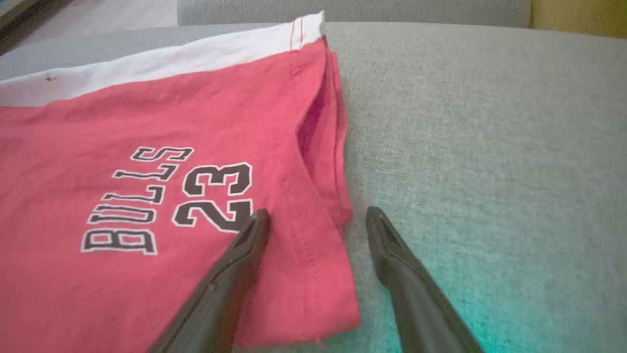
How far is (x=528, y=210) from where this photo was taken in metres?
0.09

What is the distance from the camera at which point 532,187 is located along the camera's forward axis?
0.10 m

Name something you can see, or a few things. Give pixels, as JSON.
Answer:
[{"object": "garment", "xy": [147, 206]}]

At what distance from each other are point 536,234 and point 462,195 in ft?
0.10

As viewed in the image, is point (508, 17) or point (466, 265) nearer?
point (466, 265)

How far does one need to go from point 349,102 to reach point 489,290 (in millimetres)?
114

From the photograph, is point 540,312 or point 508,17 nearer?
point 540,312

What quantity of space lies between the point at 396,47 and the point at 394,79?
41mm

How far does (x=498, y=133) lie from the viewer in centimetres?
11.5

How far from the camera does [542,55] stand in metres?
0.15

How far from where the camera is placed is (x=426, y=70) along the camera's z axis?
0.15 meters

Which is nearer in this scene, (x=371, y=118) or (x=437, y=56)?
(x=371, y=118)

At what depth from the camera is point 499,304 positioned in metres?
0.08

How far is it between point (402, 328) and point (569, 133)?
127 millimetres

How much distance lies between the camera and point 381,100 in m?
0.14

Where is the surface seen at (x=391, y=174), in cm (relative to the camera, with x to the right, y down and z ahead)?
(3.6, -1.0, 11.0)

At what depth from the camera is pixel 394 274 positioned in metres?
0.08

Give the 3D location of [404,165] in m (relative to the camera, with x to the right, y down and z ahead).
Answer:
(0.042, -0.014, 0.112)
